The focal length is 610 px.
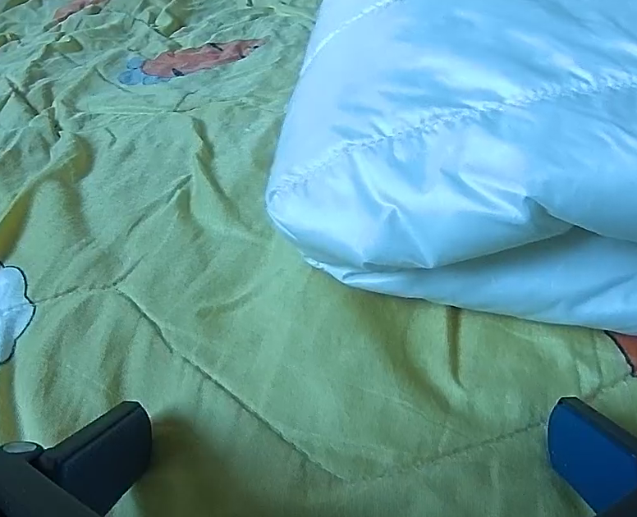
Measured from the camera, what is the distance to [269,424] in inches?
6.02

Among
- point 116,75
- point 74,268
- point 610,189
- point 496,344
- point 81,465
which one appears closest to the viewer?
point 81,465

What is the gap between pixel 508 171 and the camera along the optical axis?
5.35 inches

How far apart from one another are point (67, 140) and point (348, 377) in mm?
191

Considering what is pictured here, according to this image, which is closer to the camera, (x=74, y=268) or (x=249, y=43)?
(x=74, y=268)

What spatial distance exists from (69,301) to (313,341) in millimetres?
82

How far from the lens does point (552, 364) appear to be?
6.41 inches

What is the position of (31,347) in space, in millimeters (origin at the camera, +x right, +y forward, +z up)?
(-89, 174, -27)

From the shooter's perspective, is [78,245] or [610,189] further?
[78,245]

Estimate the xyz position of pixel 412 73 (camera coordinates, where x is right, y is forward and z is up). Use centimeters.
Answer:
(2.5, 15.9, 5.0)

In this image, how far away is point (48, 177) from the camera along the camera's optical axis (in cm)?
24.4

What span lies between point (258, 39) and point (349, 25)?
0.212 metres

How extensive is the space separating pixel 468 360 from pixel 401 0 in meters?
0.112

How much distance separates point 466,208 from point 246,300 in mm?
77

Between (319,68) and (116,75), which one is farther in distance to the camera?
(116,75)

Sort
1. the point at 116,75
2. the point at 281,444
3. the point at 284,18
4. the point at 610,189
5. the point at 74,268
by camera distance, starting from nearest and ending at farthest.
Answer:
the point at 610,189 < the point at 281,444 < the point at 74,268 < the point at 116,75 < the point at 284,18

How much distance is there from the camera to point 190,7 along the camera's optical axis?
17.46 inches

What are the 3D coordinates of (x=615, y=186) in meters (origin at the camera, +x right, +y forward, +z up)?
(0.067, 0.127, 0.016)

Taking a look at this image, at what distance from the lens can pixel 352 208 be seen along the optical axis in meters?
0.154

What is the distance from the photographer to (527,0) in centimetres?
16.1

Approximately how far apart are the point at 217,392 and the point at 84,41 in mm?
321

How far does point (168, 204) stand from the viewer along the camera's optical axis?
0.757 feet

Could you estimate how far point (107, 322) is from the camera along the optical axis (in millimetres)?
182
